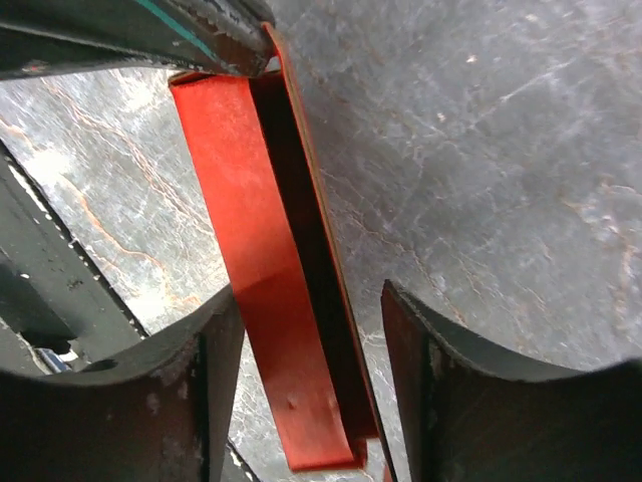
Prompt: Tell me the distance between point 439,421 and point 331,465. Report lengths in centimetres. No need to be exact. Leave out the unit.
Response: 6

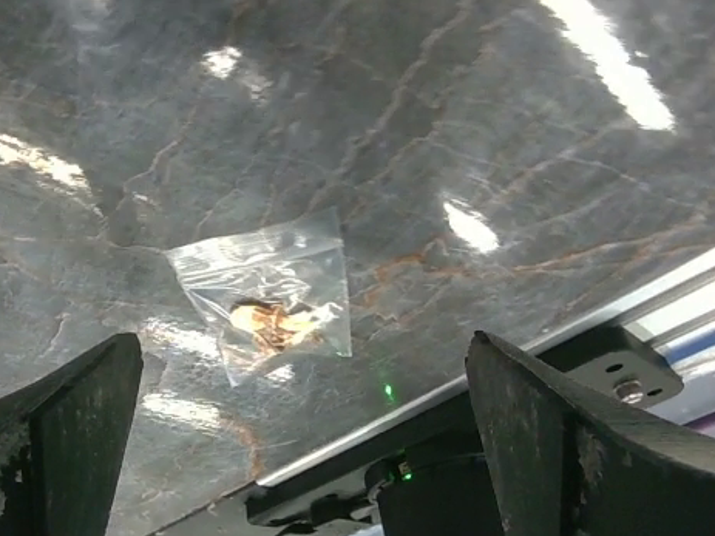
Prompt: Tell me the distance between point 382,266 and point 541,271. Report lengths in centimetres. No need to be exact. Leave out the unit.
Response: 5

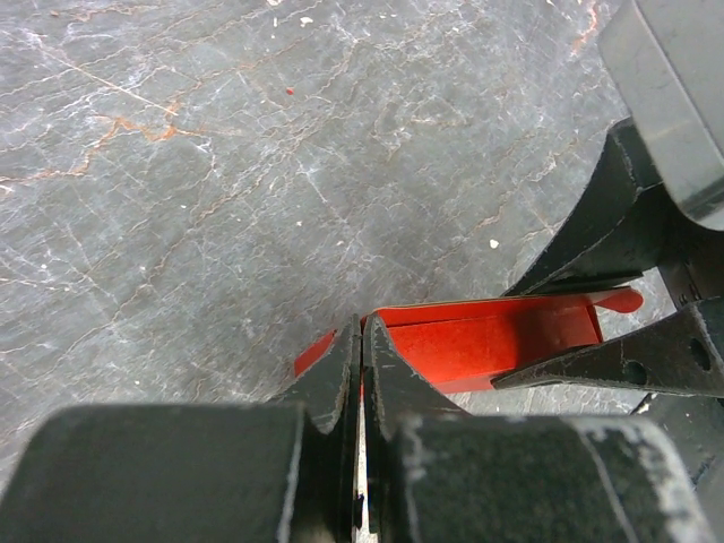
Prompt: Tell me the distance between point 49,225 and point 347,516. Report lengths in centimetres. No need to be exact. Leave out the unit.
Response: 21

